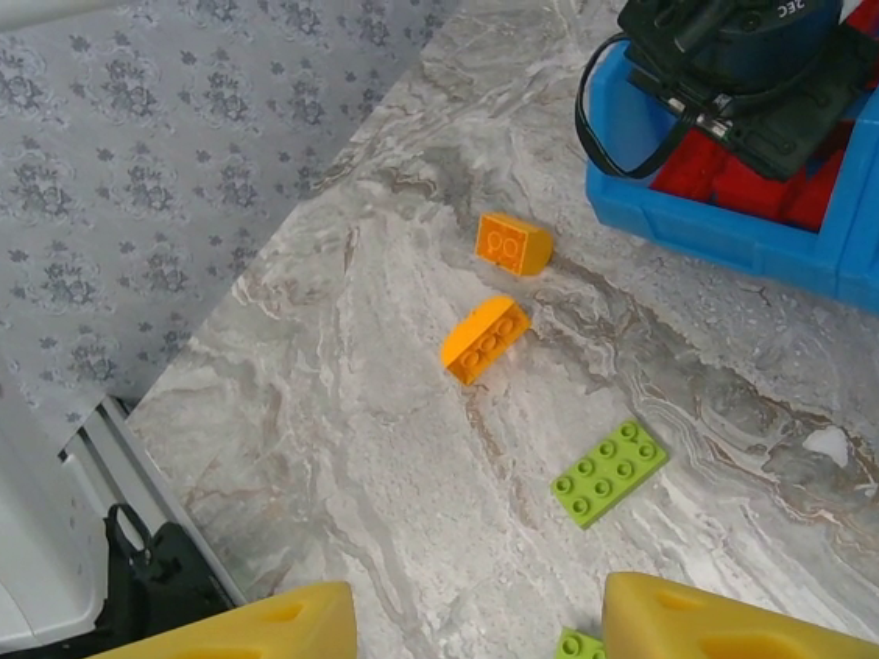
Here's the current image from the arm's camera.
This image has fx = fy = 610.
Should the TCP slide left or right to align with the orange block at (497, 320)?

Right.

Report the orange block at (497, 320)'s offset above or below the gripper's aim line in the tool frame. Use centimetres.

6.7 centimetres down.

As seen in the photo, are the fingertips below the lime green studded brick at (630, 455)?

Yes.

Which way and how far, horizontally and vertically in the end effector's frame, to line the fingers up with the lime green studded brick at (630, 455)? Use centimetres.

8.9 centimetres right, then 11.5 centimetres down.

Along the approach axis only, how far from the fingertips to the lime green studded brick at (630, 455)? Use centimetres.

22.1 centimetres.

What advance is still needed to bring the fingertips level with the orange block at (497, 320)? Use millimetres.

308 millimetres.

